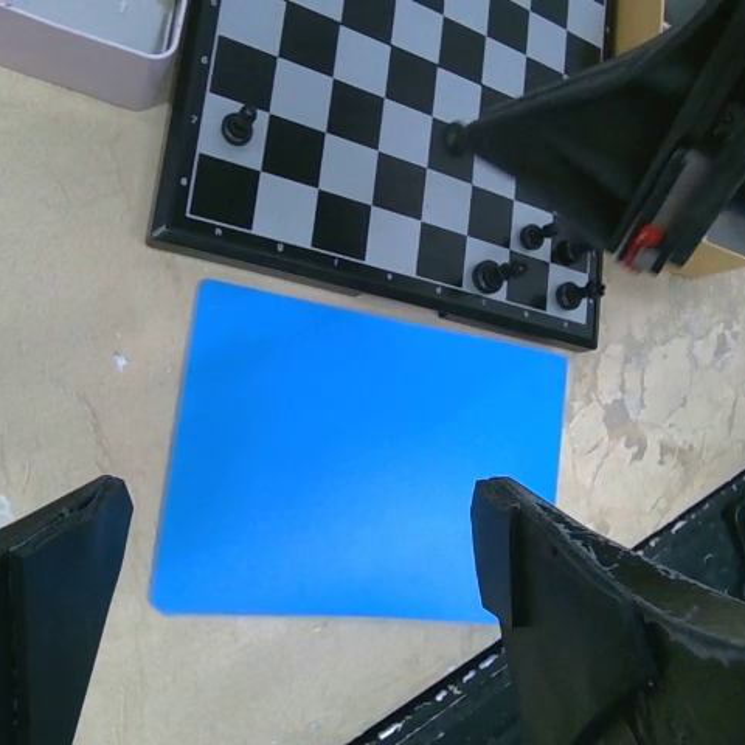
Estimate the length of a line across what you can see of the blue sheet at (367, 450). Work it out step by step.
Physical size ~ 15.8 cm
Edges: (341, 615), (388, 321)
Apparent size = sqrt((388 - 341)**2 + (615 - 321)**2) = 298 px
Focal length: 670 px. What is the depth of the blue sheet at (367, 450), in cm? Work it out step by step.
Depth = focal length * physical size / apparent size = 670 * 15.8 / 298 = 35.5 cm
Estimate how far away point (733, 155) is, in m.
0.19
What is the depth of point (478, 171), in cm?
39.1
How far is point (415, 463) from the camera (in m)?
0.37
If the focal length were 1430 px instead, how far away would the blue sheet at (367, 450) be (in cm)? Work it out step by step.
Depth = focal length * physical size / apparent size = 1430 * 15.8 / 298 = 75.8 cm
